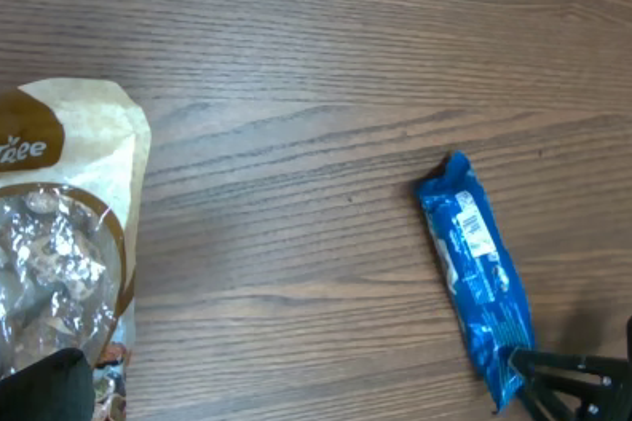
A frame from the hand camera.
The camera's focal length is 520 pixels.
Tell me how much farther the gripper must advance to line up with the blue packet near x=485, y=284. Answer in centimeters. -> 23.7 centimeters in the pointing direction.
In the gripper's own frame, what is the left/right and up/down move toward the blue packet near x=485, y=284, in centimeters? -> Move the gripper 9.3 centimeters right and 14.9 centimeters down.
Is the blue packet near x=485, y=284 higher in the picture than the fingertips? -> Yes.
